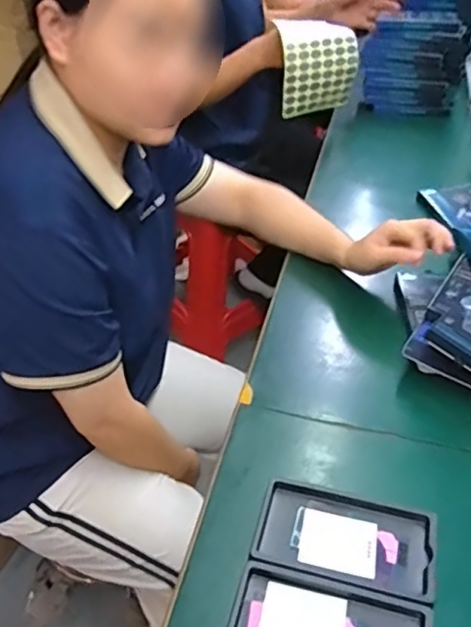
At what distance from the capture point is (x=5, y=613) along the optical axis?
1.087 m

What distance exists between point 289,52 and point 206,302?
0.690m

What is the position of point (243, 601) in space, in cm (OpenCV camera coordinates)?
(0.6, 24.3, 46.1)

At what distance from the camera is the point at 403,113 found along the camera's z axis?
4.263ft

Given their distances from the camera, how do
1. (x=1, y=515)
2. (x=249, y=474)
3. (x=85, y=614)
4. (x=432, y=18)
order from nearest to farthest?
1. (x=249, y=474)
2. (x=1, y=515)
3. (x=85, y=614)
4. (x=432, y=18)

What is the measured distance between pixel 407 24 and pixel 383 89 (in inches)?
4.65

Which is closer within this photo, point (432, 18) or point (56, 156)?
point (56, 156)

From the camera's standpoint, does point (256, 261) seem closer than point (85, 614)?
No

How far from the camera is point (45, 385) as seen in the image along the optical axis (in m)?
0.654

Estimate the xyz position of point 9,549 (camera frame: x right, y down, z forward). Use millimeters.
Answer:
(-462, 481, 1123)

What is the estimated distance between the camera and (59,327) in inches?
25.06

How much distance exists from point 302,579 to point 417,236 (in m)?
0.443

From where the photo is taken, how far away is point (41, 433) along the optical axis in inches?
29.73

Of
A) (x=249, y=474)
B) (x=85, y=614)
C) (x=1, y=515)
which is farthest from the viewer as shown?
(x=85, y=614)

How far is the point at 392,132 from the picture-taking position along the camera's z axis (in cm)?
130.8

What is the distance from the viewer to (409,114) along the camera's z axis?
50.76 inches

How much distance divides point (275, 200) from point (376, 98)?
566mm

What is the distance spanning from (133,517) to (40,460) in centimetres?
15.1

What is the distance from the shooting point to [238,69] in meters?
1.152

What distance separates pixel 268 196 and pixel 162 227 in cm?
16.2

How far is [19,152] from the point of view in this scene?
2.006 feet

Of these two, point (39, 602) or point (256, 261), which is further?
point (256, 261)

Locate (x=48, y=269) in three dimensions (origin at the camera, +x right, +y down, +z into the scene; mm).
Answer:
(-192, -44, 602)
